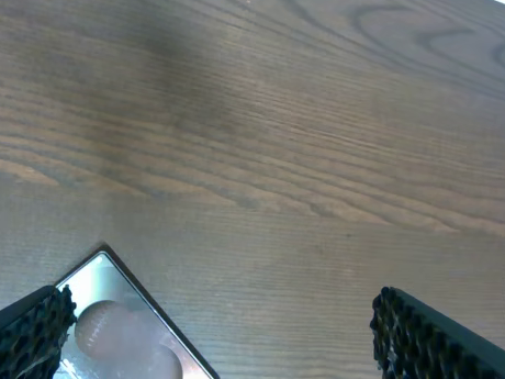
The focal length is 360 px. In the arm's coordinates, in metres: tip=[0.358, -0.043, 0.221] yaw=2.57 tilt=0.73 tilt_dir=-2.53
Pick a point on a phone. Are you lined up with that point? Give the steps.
Phone: at (126, 344)
Where the gripper would land if it went straight down: (137, 272)
Error right in the picture ≈ -0.005 m
Error up in the picture ≈ -0.058 m
Picture right, in the arm's axes = (cos(yaw), sin(yaw)) = (cos(2.57), sin(2.57)) = (-0.841, 0.541)
Picture up, in the arm's axes = (-sin(yaw), cos(yaw)) = (-0.541, -0.841)
Move = error right * picture right + error up * picture up = -0.005 * (-0.841, 0.541) + (-0.058) * (-0.541, -0.841) = (0.036, 0.046) m
Goal = tip + move = (0.358, -0.043) + (0.036, 0.046) = (0.394, 0.003) m
Length of the move = sqrt(0.036^2 + 0.046^2) = 0.058 m
Lined up (within 0.02 m)? 0.058 >= 0.02, so no
